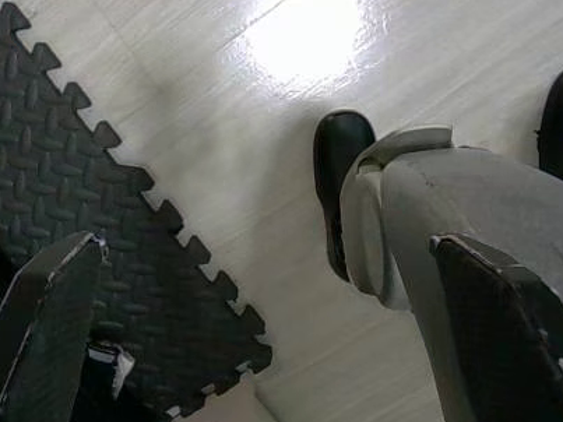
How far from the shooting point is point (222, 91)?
640 mm

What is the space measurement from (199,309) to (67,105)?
0.961 feet

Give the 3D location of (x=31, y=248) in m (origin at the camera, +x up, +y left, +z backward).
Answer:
(-0.046, 0.307, -0.677)

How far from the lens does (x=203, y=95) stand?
0.640 metres

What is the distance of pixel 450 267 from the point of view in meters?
0.112

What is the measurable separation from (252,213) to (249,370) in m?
0.219

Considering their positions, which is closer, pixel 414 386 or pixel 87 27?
pixel 87 27

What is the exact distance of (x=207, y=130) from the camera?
65.0 cm

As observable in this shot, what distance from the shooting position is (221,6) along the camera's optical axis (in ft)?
2.021

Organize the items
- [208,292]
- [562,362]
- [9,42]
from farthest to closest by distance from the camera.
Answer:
1. [208,292]
2. [9,42]
3. [562,362]

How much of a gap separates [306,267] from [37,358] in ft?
2.063

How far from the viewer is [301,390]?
74.8 centimetres

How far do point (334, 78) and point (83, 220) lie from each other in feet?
1.117

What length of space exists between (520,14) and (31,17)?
54.7cm

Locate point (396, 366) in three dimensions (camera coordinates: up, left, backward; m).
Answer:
(-0.191, -0.140, -0.734)

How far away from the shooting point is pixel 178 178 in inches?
26.18

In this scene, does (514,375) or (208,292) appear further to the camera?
(208,292)

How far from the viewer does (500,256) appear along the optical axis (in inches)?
3.92

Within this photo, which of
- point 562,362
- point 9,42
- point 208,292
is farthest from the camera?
point 208,292

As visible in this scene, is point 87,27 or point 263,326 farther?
point 263,326

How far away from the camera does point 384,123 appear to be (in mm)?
654

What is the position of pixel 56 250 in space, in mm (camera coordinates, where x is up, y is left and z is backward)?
(-7, 39, -96)

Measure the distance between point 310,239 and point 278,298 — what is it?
85mm
